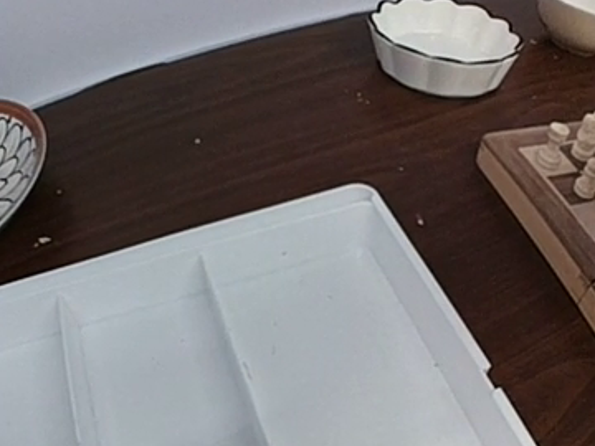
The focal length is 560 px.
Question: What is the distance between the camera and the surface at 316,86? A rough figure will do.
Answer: 48 centimeters or so.

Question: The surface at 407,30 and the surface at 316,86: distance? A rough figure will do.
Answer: approx 12 centimeters

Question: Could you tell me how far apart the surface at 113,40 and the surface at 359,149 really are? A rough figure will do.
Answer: ~27 centimeters

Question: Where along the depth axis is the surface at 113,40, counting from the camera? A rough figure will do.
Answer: Around 50 centimeters.

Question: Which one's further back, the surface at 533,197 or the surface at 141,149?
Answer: That's the surface at 141,149.

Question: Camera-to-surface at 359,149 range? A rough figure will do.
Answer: Estimated at 41 centimeters.

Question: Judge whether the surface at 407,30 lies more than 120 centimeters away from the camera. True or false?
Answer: False.

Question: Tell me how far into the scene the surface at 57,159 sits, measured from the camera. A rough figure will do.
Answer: That's 41 centimeters.

